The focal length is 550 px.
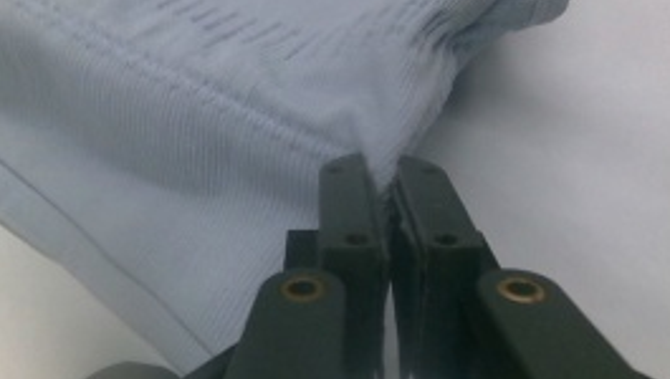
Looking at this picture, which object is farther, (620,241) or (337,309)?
(620,241)

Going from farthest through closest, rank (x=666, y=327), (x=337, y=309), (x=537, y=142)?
(x=537, y=142), (x=666, y=327), (x=337, y=309)

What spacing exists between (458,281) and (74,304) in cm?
10.5

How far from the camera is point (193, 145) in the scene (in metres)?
0.157

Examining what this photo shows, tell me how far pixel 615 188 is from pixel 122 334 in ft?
0.436

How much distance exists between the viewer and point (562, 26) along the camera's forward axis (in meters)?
0.182

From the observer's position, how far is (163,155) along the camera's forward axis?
0.160 metres

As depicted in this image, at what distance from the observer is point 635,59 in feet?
0.571

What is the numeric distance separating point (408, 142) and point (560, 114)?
6.0 cm

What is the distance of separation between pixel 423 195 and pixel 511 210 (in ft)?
0.214

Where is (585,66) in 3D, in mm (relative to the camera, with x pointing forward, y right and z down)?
(173, 79, -39)

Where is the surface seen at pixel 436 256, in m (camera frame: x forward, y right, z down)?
(0.078, 0.014, 0.009)

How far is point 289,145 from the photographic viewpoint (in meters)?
0.142

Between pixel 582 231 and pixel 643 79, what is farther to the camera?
pixel 643 79

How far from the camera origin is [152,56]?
166 mm

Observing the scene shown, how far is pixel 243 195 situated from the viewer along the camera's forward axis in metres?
0.150

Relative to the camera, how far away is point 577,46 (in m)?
0.178

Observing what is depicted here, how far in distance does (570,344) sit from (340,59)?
11.7 cm

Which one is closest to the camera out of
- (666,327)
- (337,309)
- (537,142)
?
(337,309)

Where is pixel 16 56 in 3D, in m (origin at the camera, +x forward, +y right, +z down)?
(0.171, -0.102, -0.042)

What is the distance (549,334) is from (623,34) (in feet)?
0.498

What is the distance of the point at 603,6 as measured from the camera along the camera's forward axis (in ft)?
0.610

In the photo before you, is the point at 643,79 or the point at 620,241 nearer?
the point at 620,241
